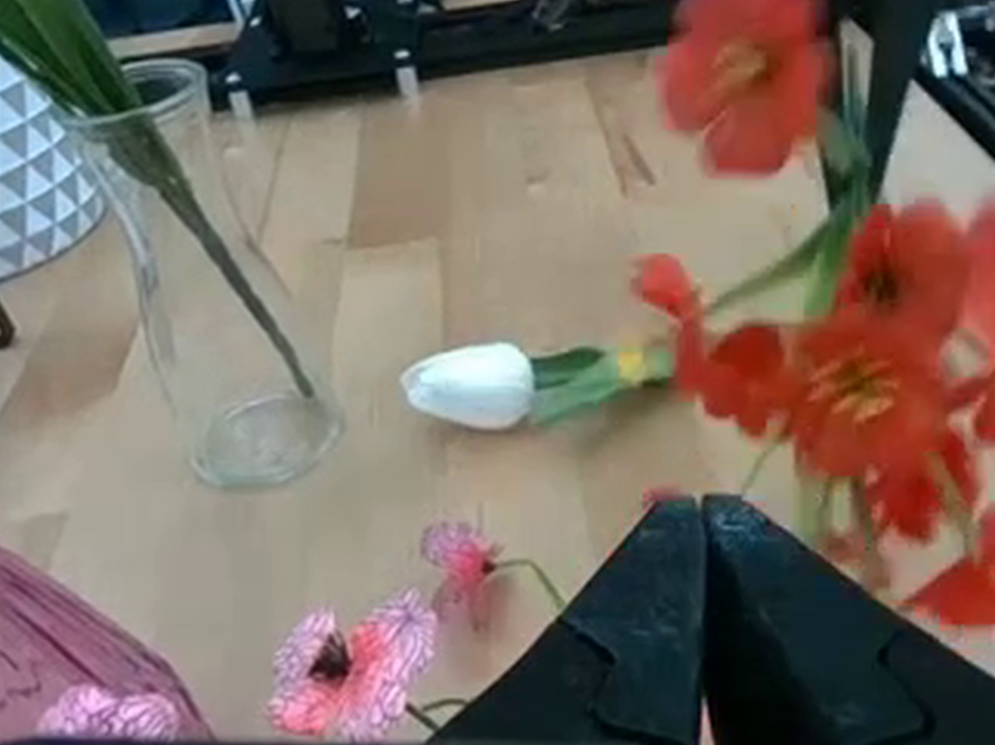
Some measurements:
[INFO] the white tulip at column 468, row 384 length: 4.8 cm.
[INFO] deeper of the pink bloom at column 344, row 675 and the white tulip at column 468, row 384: The white tulip.
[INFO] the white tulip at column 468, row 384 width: 2.8 cm.
